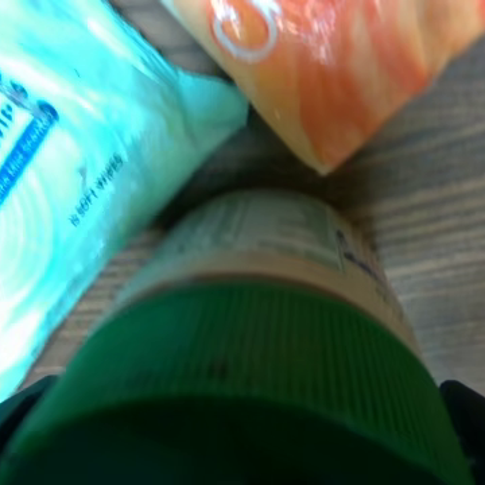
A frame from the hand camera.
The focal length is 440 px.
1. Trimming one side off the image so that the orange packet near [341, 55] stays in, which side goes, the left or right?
Left.
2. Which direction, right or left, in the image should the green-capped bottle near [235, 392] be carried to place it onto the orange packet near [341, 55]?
Right.
